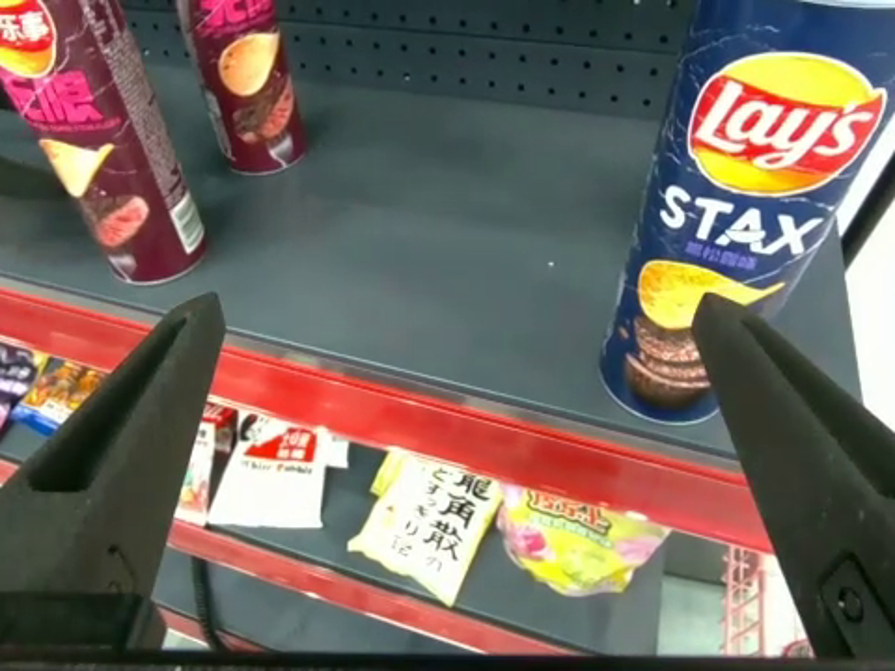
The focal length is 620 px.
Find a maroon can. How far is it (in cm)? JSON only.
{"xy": [60, 45], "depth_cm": 27.7}
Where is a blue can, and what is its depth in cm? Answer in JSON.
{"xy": [797, 66], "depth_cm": 16.5}
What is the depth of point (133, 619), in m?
0.066
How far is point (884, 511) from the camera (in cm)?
7.4
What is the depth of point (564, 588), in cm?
63.4
